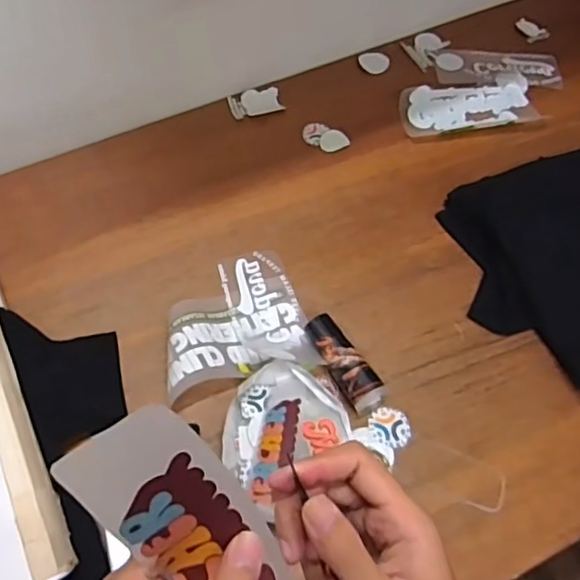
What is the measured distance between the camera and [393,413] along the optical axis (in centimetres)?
85.8

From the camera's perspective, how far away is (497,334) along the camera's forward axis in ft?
3.128

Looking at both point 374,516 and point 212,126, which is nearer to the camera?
point 374,516

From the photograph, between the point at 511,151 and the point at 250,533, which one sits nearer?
the point at 250,533

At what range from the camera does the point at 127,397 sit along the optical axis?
0.825 m

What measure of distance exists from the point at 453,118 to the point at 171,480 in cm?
106.8

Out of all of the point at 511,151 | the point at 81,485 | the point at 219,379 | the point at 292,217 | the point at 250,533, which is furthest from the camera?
the point at 511,151

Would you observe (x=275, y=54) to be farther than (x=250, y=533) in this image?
Yes

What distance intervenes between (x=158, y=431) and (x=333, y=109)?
100.1 centimetres

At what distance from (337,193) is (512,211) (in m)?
0.275

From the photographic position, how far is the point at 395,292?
95.8cm

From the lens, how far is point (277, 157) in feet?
3.556

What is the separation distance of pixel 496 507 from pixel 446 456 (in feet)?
0.264

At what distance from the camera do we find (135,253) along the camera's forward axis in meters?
0.954

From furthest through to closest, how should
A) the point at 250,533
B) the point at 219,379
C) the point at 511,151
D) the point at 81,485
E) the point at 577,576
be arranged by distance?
the point at 577,576, the point at 511,151, the point at 219,379, the point at 250,533, the point at 81,485

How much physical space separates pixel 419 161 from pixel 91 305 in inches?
25.23

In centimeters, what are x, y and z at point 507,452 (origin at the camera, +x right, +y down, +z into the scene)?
(28.2, 21.4, 86.0)

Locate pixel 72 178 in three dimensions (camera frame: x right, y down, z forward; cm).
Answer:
(-40.6, -20.9, 103.4)

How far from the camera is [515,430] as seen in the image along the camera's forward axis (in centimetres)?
87.8

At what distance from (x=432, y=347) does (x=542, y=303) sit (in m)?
0.170

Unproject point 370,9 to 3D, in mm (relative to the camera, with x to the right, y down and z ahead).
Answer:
(158, -571, 1194)

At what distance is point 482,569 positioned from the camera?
78.2 cm

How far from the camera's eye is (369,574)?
0.292 metres
